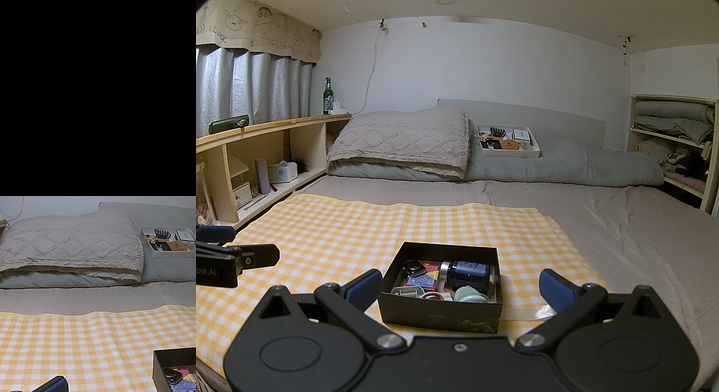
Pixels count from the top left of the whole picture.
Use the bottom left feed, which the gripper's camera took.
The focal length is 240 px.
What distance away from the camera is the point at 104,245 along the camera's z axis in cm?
109.6

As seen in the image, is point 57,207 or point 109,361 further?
point 57,207

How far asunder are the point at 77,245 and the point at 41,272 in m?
0.202

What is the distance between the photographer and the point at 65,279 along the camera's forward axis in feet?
3.666

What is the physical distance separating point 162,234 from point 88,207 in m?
0.469

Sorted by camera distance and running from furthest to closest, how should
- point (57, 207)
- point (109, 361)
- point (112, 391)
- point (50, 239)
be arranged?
point (57, 207) > point (50, 239) > point (109, 361) > point (112, 391)

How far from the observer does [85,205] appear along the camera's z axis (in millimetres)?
1391

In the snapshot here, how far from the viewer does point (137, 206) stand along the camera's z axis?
140.6cm

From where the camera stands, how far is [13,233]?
3.623 feet

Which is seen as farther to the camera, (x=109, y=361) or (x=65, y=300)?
(x=65, y=300)

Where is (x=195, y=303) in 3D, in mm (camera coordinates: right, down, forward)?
(389, 35, 922)

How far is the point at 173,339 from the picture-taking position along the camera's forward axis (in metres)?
0.645

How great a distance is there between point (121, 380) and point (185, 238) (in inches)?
42.20

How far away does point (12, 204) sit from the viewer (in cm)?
133.9

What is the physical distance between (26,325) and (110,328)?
265 mm

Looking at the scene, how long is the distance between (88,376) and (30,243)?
29.30 inches

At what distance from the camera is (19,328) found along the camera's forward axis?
2.355 feet

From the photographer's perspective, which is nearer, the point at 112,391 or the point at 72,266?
the point at 112,391

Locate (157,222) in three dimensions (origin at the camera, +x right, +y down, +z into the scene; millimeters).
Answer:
(356, -455, 1438)

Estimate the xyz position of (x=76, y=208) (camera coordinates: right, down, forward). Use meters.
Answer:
(-0.144, -0.510, 1.391)

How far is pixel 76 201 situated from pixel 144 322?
0.938 metres

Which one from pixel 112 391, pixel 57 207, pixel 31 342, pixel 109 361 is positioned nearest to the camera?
pixel 112 391

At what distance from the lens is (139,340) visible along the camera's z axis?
660 mm
